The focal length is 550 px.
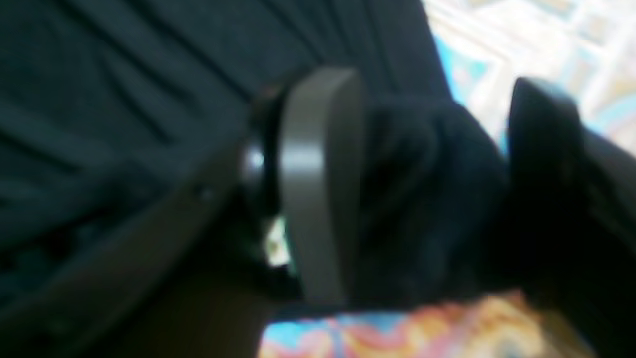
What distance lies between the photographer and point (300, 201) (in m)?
0.086

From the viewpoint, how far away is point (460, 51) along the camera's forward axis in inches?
6.45

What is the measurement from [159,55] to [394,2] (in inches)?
3.48

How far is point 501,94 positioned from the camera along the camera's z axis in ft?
0.518

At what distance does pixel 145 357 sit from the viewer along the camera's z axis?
68 mm

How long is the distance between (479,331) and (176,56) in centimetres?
14.0

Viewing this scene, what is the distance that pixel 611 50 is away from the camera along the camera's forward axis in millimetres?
139

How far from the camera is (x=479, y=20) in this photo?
159 millimetres

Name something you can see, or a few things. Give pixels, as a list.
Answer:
- cloth [34,3]

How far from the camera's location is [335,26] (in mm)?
172

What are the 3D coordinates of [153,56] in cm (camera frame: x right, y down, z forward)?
(-5.7, -4.4, 20.8)

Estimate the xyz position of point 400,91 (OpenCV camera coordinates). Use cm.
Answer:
(2.6, -2.7, 16.6)

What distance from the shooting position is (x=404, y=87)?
0.167 meters
